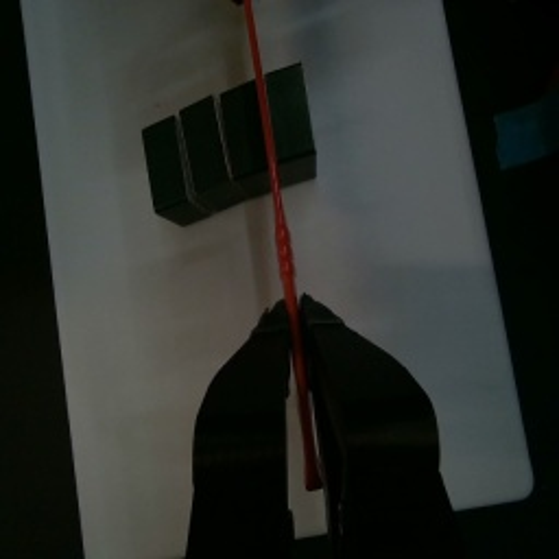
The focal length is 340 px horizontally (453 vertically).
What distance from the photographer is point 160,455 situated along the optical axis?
221 mm

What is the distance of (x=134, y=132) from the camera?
0.238m

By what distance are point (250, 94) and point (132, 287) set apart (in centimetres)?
12.6

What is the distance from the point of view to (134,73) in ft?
0.789

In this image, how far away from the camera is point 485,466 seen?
192 mm

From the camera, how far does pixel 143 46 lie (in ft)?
0.788

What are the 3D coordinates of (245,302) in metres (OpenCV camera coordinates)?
(-0.023, 0.011, 0.219)

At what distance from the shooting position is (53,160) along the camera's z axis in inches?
9.69

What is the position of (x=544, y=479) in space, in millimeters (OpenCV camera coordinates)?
(146, 83, 188)

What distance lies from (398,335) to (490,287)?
0.185ft

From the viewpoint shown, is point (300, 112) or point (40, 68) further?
point (40, 68)

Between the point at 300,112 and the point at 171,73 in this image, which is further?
the point at 171,73

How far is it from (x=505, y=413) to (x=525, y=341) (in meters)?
0.033

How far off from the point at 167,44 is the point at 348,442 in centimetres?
24.2

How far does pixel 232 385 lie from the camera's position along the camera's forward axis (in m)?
0.083

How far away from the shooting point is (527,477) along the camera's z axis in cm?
18.8
